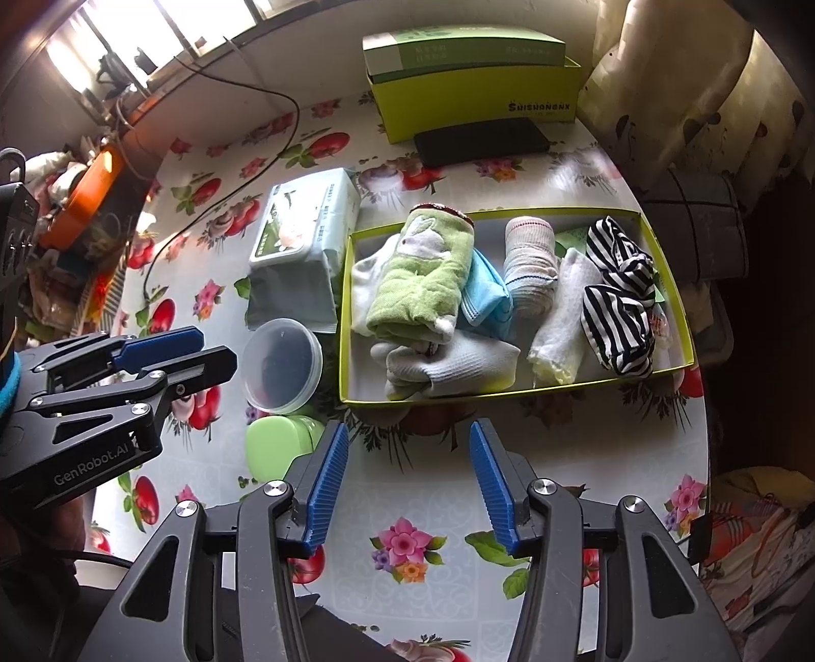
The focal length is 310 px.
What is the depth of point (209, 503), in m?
0.25
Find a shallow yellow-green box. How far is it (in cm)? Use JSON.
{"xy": [360, 376], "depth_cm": 24.2}
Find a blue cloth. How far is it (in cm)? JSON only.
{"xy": [485, 295], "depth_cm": 19.8}
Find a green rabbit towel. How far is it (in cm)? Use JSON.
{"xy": [414, 309], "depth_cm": 18.6}
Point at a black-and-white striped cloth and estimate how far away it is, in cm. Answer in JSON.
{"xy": [615, 306], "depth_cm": 18.1}
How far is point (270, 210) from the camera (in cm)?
26.3
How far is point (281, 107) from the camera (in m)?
0.42
